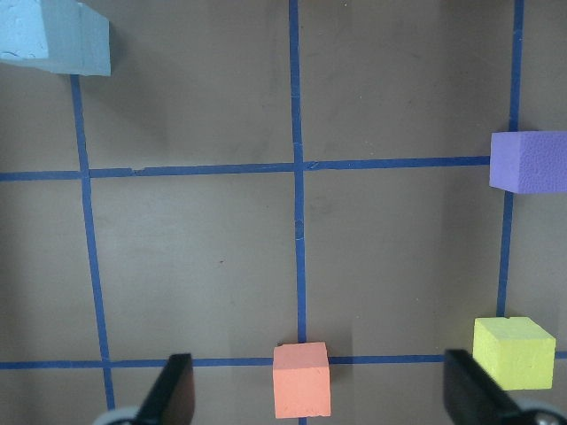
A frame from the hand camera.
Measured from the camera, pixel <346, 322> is 49.5cm away.
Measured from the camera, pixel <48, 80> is 45.5cm away.
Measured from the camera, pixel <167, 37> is 44.4cm away.
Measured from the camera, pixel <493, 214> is 46.8cm away.
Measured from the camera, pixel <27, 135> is 46.5cm away.
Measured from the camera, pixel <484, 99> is 44.6cm away.
